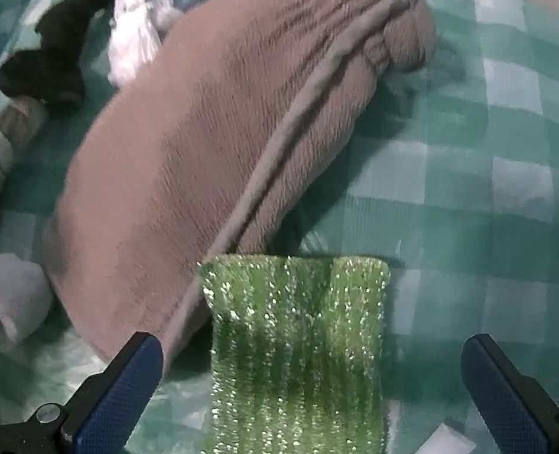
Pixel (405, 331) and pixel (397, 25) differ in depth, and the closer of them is pixel (397, 25).
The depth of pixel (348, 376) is 13.4 cm.
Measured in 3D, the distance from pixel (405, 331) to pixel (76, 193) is 15.8 cm.
